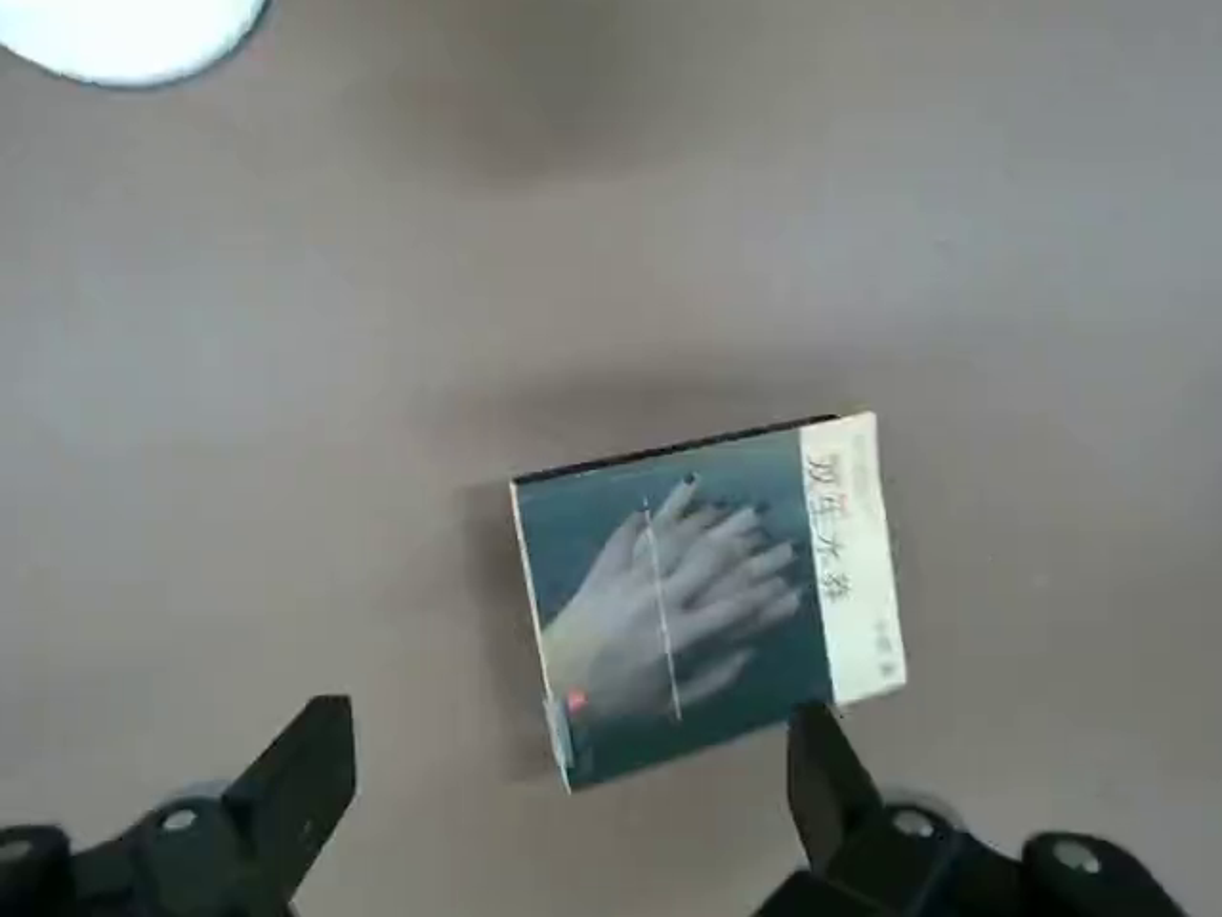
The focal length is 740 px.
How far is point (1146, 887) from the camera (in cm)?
8.4
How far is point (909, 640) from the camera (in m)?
0.46
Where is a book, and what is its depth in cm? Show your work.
Position in the image: (711, 577)
Edge pixels: (686, 444), (744, 733)
Apparent span = √((744 - 686)² + (733 - 444)²) = 295 px
Physical span ≈ 16.4 cm
Depth = focal length × physical span / apparent span = 740 × 16.4 / 295 = 41.1 cm
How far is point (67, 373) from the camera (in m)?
0.33
